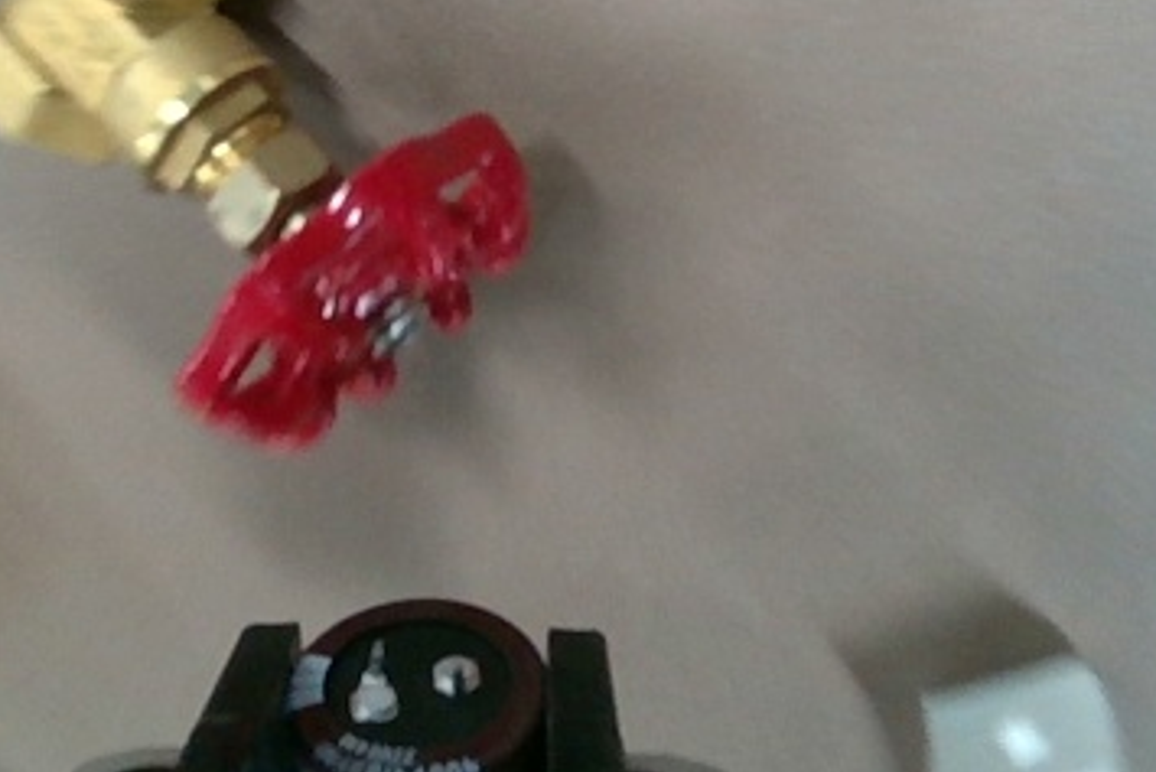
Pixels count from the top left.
Input: Measure the red handle located at (434, 213) for me, longest side.
A) 1.0cm
B) 1.6cm
C) 2.7cm
D) 4.6cm
Output: D)
Input: dist the red handle located at (434, 213) to the dark electrolytic capacitor located at (418, 695)?
A) 5.3cm
B) 10.8cm
C) 7.6cm
Output: A)
